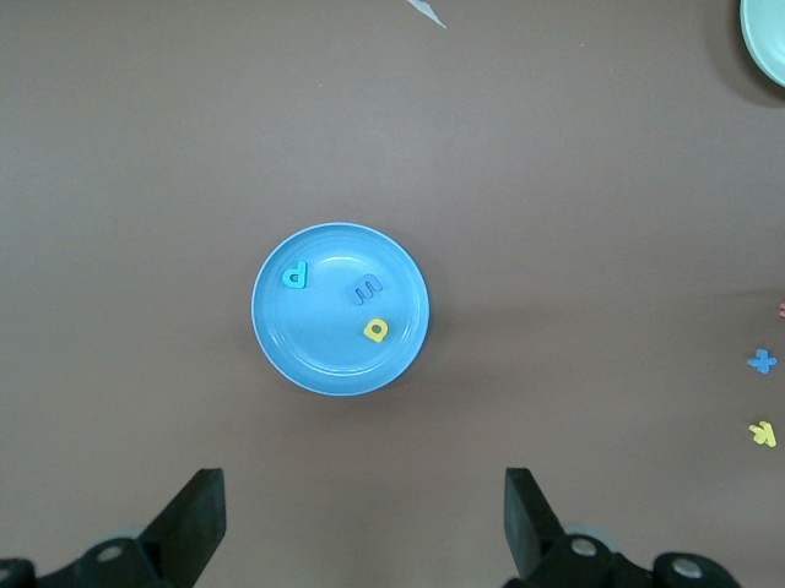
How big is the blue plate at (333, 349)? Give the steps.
Physical size: about 19.9 cm
Edges: (252, 309), (429, 309)
Size in the image = 429 - 252 = 177 px
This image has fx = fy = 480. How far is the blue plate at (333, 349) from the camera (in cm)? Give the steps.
Depth = focal length * physical size / size in the image = 480 * 19.9 / 177 = 54.0 cm
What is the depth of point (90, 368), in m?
0.564
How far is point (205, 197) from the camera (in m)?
0.533
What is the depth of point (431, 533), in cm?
60.3
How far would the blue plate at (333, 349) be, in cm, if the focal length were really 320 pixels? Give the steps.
Depth = focal length * physical size / size in the image = 320 * 19.9 / 177 = 36.0 cm
